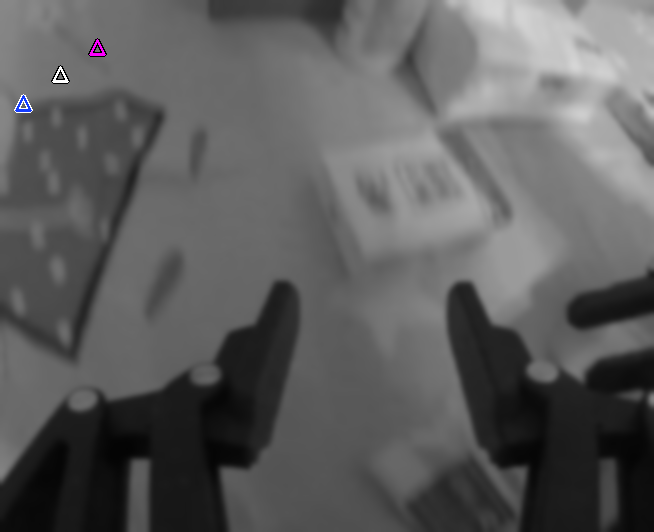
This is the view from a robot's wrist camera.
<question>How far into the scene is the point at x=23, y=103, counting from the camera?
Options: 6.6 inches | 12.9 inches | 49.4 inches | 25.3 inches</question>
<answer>6.6 inches</answer>
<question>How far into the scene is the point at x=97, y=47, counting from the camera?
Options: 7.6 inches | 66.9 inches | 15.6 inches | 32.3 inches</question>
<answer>7.6 inches</answer>
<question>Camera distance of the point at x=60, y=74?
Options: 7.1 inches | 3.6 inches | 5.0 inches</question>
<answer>7.1 inches</answer>
